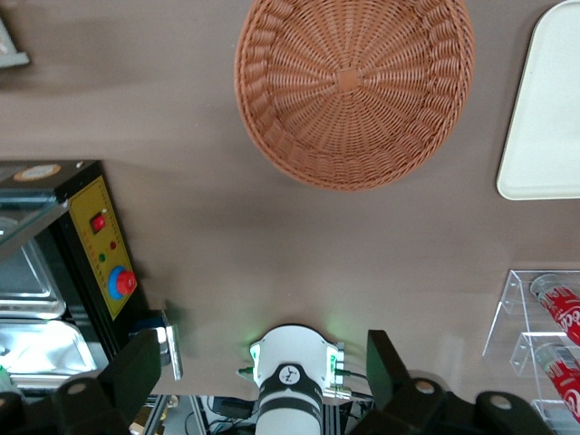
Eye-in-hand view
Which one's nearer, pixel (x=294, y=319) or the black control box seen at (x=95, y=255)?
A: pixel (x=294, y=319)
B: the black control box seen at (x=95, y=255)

B

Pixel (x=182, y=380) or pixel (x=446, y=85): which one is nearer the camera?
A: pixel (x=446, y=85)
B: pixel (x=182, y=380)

A

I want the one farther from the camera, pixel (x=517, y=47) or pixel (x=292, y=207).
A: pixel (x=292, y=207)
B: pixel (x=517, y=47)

A

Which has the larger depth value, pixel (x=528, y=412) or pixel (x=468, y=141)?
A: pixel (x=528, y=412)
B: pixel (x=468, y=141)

B

